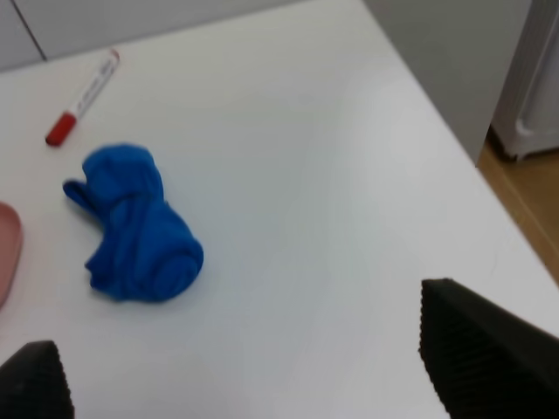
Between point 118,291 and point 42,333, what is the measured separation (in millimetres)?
60

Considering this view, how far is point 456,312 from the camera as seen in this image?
100 millimetres

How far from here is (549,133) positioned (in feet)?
3.950

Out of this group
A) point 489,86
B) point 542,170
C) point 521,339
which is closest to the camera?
point 521,339

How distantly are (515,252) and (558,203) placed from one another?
925 millimetres

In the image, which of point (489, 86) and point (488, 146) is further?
point (488, 146)

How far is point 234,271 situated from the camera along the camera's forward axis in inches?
15.62

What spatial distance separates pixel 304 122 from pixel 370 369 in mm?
254

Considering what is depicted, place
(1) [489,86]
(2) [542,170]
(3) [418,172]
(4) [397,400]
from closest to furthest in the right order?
(4) [397,400] → (3) [418,172] → (1) [489,86] → (2) [542,170]

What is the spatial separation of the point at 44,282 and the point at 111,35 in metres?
0.345

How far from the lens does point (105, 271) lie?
0.379m

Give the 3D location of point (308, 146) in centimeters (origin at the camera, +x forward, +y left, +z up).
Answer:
(48.2, -2.9, 6.1)

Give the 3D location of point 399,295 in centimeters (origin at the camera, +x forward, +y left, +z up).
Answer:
(36.9, -8.5, -5.8)

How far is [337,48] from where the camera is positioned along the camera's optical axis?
580 millimetres

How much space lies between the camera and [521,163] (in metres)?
1.280

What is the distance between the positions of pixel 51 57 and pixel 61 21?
1.98 inches

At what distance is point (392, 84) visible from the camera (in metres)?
0.531

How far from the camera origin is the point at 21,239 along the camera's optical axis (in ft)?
1.424

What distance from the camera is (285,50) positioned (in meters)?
0.588

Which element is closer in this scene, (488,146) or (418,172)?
(418,172)

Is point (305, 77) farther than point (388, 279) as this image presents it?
Yes

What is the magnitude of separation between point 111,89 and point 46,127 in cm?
7.9

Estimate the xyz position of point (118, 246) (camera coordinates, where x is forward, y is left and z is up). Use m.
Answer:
(0.380, 0.115, -0.024)
